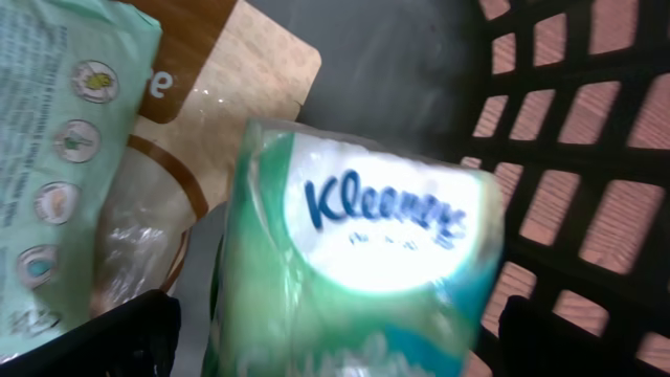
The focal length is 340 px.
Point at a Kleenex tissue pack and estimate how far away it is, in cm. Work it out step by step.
Location: (363, 241)
Endpoints: (223, 244), (487, 295)
Apparent size = sqrt((487 - 223)**2 + (295 - 244)**2) = 269 px
Real size ~ 5.0 cm
Depth = focal length * real size / apparent size = 340 * 5.0 / 269 = 6.3 cm
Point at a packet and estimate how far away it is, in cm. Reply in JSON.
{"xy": [77, 43], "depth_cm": 10.2}
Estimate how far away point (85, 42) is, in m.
0.103
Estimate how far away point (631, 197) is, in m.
0.095
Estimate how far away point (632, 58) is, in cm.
10.5
